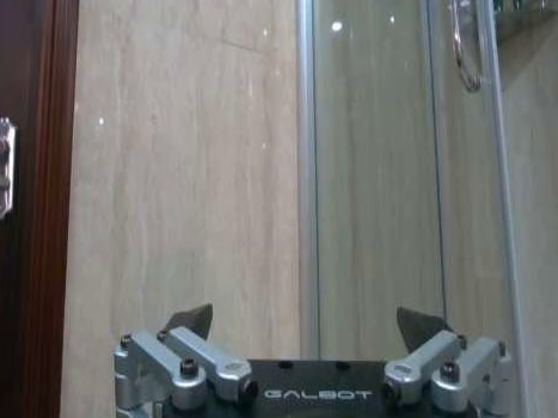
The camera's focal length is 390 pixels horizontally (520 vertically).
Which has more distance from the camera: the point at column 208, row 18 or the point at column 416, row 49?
Looks like the point at column 208, row 18.

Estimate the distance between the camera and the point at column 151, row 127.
Around 0.776 metres.

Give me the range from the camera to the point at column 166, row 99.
Approximately 0.796 metres.

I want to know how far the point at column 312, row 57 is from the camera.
0.924 metres or so.

